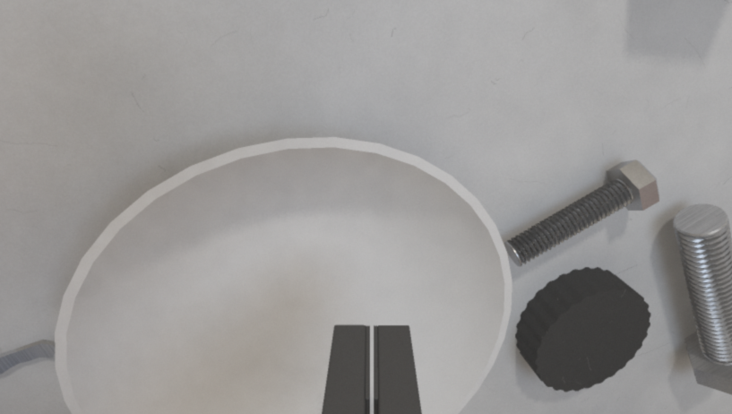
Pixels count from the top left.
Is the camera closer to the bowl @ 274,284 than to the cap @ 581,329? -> Yes.
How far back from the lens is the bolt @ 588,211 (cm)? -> 19.7
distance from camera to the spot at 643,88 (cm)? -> 19.5
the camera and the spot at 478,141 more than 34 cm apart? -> No.
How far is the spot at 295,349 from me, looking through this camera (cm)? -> 20.2
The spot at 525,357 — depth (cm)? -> 23.5
